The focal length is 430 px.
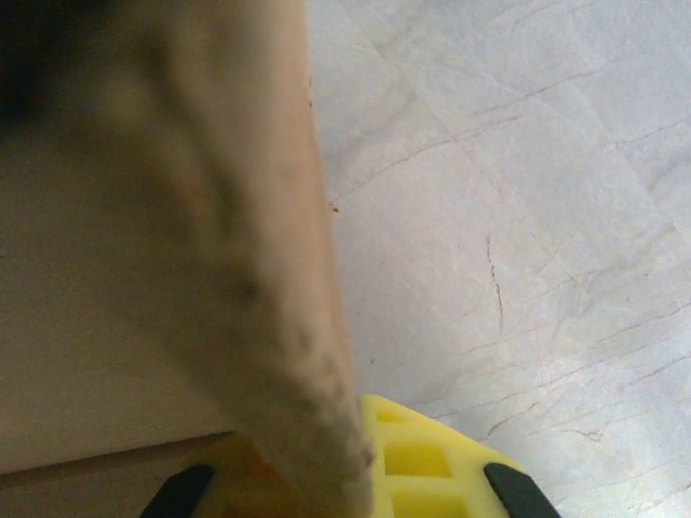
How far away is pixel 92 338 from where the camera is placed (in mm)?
129

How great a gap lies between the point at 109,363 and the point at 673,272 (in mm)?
241

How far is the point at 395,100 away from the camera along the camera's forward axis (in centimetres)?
17.0

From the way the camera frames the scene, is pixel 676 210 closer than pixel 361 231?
No

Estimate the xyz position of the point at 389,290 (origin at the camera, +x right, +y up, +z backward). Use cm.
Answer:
(2.0, -1.3, -17.8)

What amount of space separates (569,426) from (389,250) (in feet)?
0.401

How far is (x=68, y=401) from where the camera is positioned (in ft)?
0.449

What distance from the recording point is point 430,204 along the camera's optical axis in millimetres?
177

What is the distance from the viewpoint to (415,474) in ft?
0.240

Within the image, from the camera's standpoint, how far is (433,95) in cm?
17.3

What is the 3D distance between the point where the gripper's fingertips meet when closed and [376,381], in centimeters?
9.0

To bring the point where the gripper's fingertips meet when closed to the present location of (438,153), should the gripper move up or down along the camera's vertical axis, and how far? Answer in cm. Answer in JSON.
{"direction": "up", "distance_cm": 7.9}

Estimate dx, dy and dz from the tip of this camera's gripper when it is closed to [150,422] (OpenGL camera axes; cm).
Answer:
(-6.6, -2.0, -5.1)

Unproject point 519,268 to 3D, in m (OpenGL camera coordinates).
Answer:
(0.079, -0.003, -0.186)

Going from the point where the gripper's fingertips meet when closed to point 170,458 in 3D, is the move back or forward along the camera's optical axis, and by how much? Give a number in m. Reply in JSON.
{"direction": "forward", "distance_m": 0.058}

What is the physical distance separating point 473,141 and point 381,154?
0.040 meters

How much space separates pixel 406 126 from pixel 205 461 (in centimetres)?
14.5

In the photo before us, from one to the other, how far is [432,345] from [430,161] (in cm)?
7.8

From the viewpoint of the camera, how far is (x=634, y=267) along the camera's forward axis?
0.195m

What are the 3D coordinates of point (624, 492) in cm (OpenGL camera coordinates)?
(13.9, -11.4, -20.6)

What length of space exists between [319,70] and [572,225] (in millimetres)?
128

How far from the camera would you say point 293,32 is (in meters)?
0.160

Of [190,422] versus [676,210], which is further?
[676,210]

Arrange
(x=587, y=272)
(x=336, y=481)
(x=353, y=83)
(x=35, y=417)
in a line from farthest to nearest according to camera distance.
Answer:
(x=587, y=272) → (x=353, y=83) → (x=35, y=417) → (x=336, y=481)

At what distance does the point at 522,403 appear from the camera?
193 mm

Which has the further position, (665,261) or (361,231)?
(665,261)

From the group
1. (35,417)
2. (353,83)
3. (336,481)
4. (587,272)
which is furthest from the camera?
(587,272)
